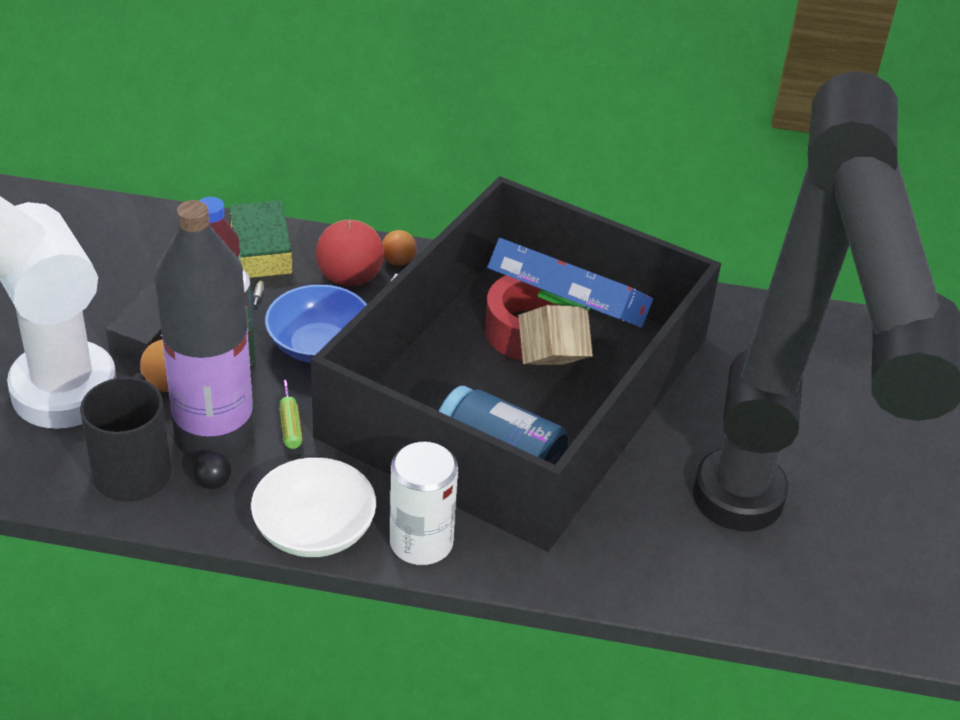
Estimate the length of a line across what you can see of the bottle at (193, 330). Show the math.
Actual size ≈ 8.6 cm
Endpoints: (162, 334), (246, 325)
Size in pixels = sqrt((246 - 162)^2 + (334 - 325)^2) = 84 px
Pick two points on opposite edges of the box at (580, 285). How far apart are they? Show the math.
Actual size ≈ 18.5 cm
Endpoints: (493, 252), (647, 311)
Size in pixels = sqrt((647 - 493)^2 + (311 - 252)^2) = 165 px
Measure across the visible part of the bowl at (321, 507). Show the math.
Actual size ≈ 12.6 cm
Endpoints: (252, 507), (374, 507)
Size in pixels = 374 - 252 = 122 px
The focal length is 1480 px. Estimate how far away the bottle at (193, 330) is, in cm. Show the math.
Distance from the camera = focal length * actual size / size in pixels = 1480 * 8.6 / 84 = 151.5 cm
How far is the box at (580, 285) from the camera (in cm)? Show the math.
Distance from the camera = focal length * actual size / size in pixels = 1480 * 18.5 / 165 = 165.9 cm
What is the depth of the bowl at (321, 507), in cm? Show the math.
Distance from the camera = focal length * actual size / size in pixels = 1480 * 12.6 / 122 = 152.9 cm
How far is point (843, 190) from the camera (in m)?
1.265
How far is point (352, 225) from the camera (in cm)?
181.1
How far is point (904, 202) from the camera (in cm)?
125.2
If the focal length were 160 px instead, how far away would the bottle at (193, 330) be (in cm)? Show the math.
Distance from the camera = focal length * actual size / size in pixels = 160 * 8.6 / 84 = 16.4 cm
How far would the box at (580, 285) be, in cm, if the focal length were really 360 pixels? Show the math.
Distance from the camera = focal length * actual size / size in pixels = 360 * 18.5 / 165 = 40.4 cm
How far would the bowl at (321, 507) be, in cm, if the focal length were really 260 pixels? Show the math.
Distance from the camera = focal length * actual size / size in pixels = 260 * 12.6 / 122 = 26.9 cm
